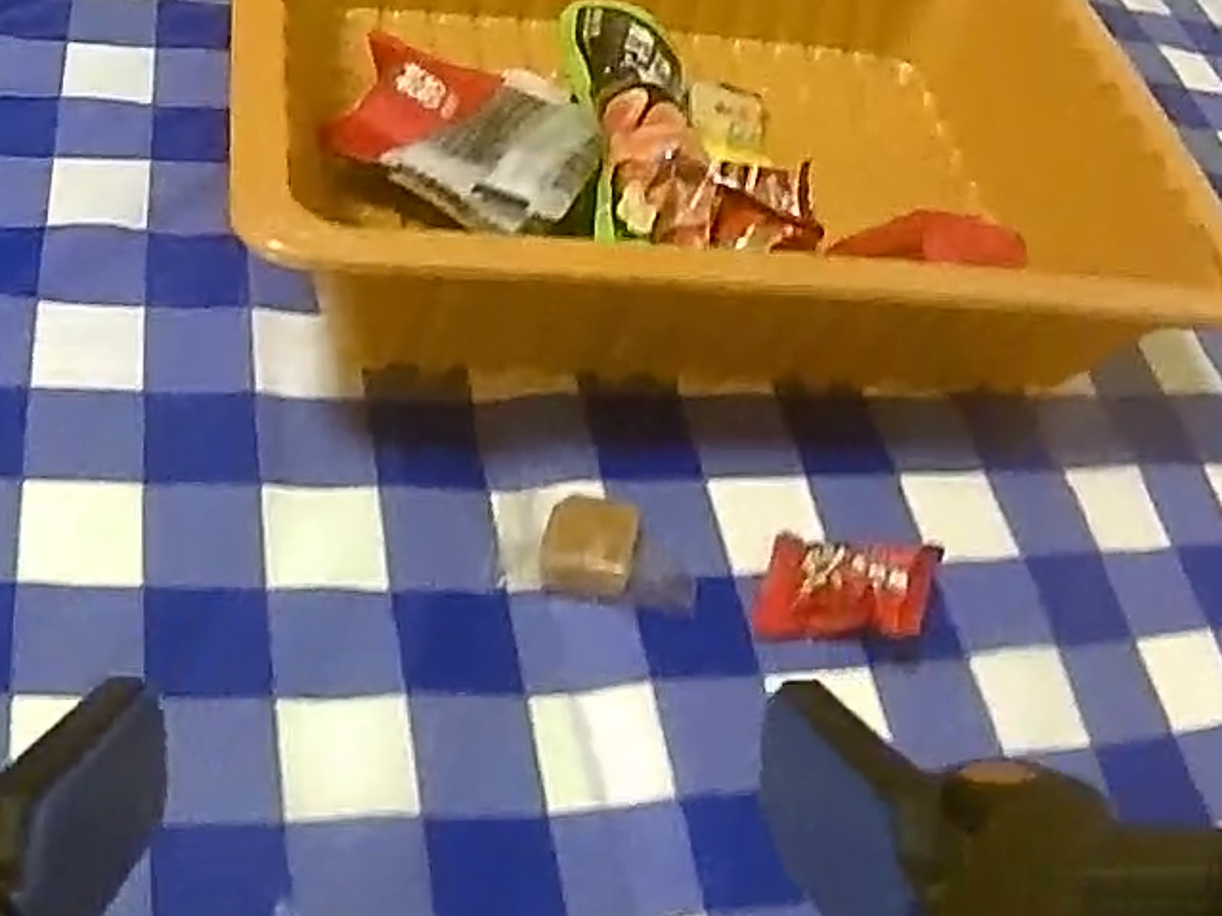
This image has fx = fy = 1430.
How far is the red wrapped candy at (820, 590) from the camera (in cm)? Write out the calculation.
Real size ≈ 4.2 cm
Opposite edges: (755, 586), (934, 599)
Apparent size = √((934 − 755)² + (599 − 586)²) = 179 px
Depth = focal length × real size / apparent size = 1430 × 4.2 / 179 = 33.6 cm
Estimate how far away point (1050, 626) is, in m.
0.334
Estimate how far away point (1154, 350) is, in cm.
41.5
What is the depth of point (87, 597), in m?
0.295
